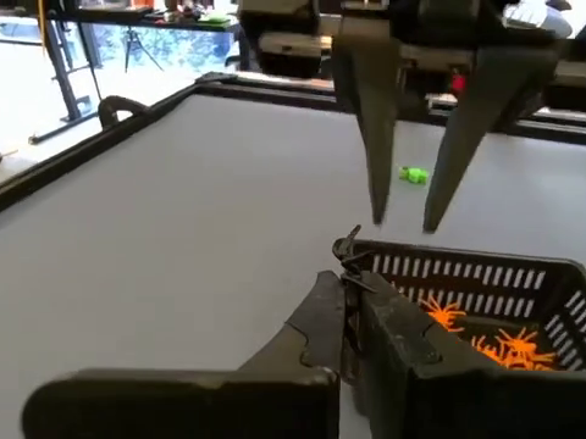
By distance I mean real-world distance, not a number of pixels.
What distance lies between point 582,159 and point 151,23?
186.7 centimetres

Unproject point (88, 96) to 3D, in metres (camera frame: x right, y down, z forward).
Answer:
(-1.495, -0.897, 2.892)

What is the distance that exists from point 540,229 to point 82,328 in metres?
0.412

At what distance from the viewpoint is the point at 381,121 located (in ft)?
0.562

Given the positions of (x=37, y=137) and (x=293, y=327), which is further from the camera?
(x=37, y=137)

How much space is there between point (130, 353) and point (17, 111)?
3343 millimetres

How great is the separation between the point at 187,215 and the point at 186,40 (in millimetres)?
3267

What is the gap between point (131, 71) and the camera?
139.01 inches

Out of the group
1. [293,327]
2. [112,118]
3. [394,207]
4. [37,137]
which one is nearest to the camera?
[293,327]

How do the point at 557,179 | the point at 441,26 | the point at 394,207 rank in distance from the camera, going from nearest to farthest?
1. the point at 441,26
2. the point at 394,207
3. the point at 557,179

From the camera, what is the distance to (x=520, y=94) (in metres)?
0.163

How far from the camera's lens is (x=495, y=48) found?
16.8 centimetres

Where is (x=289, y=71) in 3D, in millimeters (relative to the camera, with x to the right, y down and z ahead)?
(-1, -74, 198)

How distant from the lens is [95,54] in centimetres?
316.5

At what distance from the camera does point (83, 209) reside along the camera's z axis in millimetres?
403

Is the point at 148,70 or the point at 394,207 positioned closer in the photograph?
the point at 394,207

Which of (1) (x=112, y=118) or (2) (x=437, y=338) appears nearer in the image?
(2) (x=437, y=338)

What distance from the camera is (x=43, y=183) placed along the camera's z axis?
1.428 ft

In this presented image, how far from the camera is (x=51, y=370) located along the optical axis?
0.824 ft

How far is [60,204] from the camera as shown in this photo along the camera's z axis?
0.409m

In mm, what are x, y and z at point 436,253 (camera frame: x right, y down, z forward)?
(98, 23, 269)

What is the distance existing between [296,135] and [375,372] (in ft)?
1.665

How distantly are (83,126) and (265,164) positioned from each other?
267.8 centimetres
